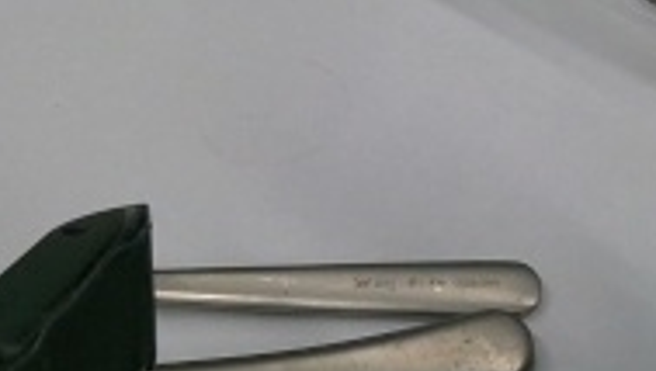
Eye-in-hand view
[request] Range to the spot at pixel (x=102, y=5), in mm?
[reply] About 236 millimetres.
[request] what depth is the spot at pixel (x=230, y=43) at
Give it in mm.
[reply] About 216 millimetres.
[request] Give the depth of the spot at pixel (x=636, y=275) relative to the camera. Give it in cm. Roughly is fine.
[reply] About 15 centimetres.
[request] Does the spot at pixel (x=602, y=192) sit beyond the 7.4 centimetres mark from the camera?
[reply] Yes.
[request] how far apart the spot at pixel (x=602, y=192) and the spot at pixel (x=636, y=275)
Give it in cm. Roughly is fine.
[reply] About 2 centimetres.
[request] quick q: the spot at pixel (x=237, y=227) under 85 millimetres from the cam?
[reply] No.
